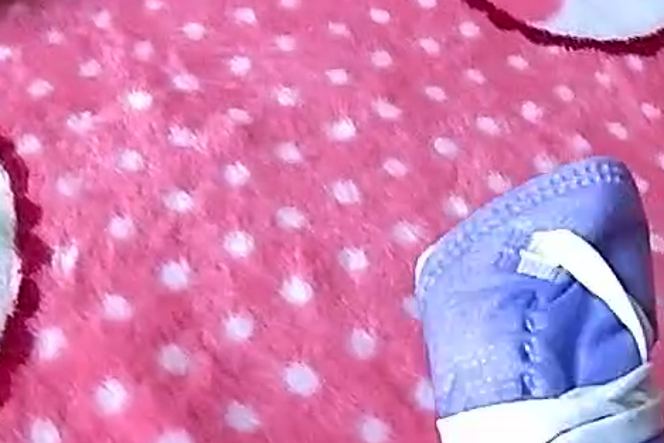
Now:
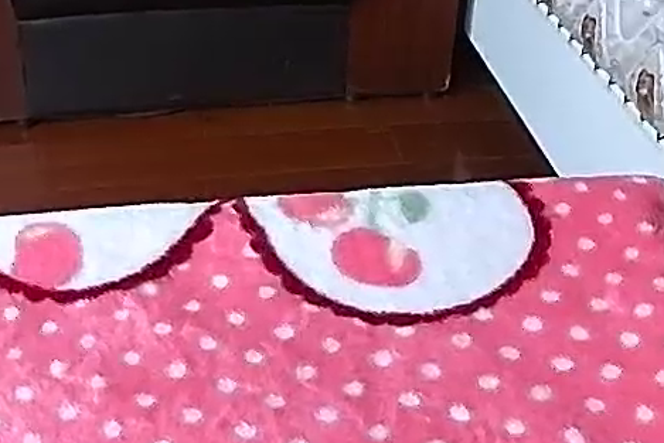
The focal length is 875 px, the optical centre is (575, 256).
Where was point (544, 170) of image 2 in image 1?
out of view
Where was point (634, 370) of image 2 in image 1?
out of view
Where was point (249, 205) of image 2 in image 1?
out of view
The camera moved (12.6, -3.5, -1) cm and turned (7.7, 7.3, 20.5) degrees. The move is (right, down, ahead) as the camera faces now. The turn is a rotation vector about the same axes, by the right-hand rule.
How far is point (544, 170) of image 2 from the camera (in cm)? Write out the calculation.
In image 1: out of view, so can't triangulate
Estimated depth ≈ 134.0 cm
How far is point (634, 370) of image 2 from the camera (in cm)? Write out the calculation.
In image 1: out of view, so can't triangulate
Estimated depth ≈ 31.2 cm
